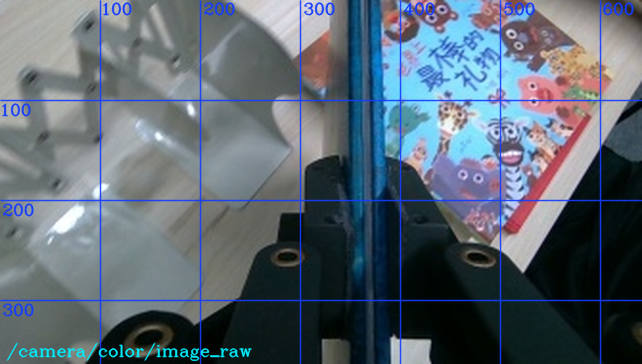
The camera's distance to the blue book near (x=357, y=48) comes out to 10 centimeters.
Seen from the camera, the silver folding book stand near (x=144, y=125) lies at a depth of 41 centimeters.
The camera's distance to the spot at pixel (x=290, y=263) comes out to 7 centimeters.
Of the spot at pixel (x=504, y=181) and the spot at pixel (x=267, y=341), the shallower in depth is the spot at pixel (x=267, y=341).
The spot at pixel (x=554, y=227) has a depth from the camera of 53 centimeters.
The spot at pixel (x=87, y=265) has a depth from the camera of 37 centimeters.
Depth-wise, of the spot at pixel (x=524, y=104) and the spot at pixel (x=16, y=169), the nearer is the spot at pixel (x=16, y=169).
